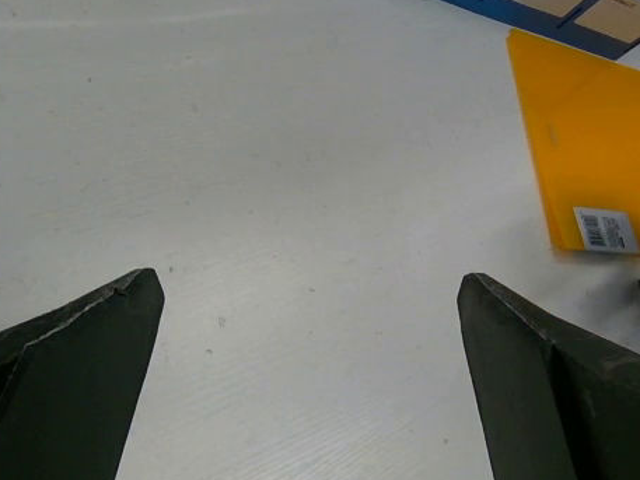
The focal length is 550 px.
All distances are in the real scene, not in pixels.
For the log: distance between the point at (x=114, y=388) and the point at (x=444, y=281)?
Approximately 33.3 cm

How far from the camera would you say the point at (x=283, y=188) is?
Approximately 39.3 cm

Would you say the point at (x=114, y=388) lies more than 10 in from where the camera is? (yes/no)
No

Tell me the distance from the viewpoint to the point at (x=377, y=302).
Approximately 39.4 cm

